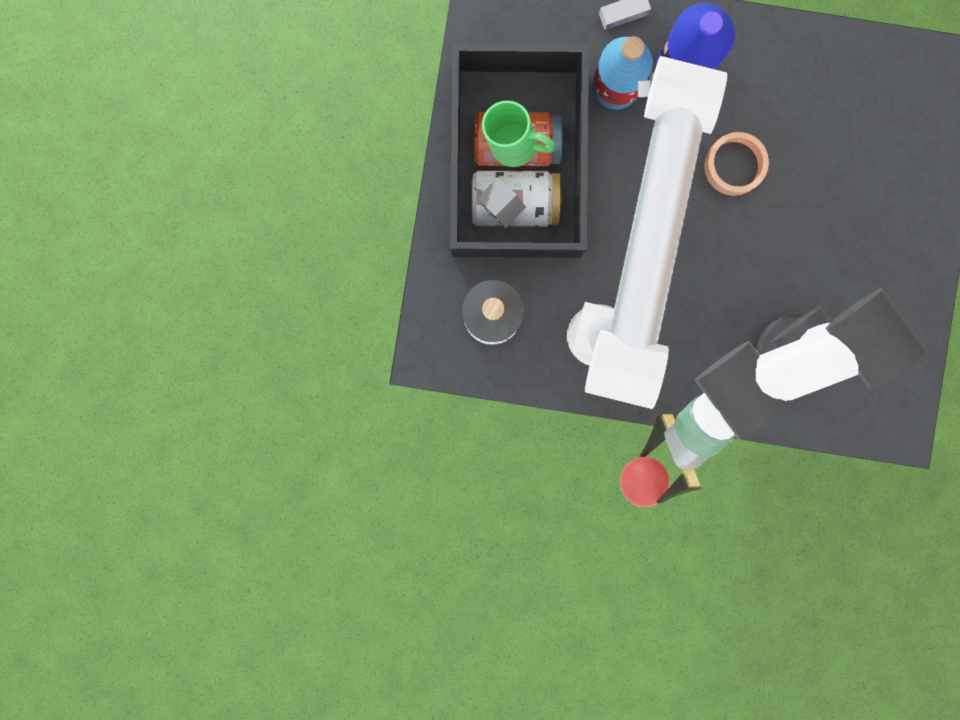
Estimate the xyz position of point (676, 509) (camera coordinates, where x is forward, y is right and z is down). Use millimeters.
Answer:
(3281, 389, 296)

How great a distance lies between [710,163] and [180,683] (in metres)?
1.52

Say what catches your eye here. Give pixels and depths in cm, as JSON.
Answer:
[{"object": "bottle", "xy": [700, 36], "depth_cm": 231.7}, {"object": "jar", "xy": [530, 192], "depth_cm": 251.0}]

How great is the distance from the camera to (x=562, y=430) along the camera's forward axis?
10.771 ft

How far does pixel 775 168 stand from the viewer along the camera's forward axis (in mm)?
2596

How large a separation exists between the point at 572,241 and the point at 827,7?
1023mm

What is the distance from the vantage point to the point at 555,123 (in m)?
2.52

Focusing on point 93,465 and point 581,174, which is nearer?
point 581,174

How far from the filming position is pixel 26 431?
328.6 cm

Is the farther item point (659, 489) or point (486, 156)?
point (486, 156)

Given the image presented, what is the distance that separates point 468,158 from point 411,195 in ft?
2.31

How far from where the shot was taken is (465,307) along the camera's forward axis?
235.5cm

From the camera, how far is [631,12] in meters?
2.56

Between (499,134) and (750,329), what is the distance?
49.9 centimetres

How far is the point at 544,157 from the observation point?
2528 mm

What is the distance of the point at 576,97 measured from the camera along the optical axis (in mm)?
2571

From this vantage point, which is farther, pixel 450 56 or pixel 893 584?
pixel 893 584

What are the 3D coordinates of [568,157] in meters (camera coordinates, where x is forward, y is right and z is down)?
(2.595, 0.139, -0.317)
